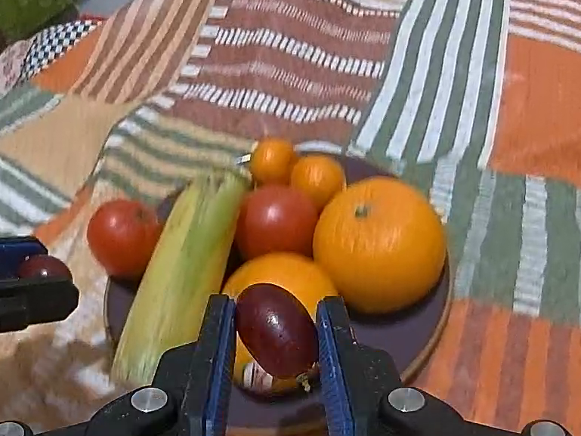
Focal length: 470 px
Prompt: Tell me the width of the small dark red fruit at pixel (273, 323) in the real world. Report lengths in millimeters. No need to be exact. Format: JSON
Response: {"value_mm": 19}

Prompt: If I'm looking through this camera, how far away is the striped patchwork cloth? Report lengths in millimeters. No need to be exact. Format: JSON
Response: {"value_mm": 358}

Prompt: From the camera's point of view, is the small dark red fruit at pixel (273, 323) or the dark round plate farther away? Format: JSON
Response: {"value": "dark round plate"}

Prompt: how far apart the orange at pixel (378, 238) and the small dark red fruit at pixel (273, 323)
Report lengths in millimeters. No need to be exact. Format: JSON
Response: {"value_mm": 104}

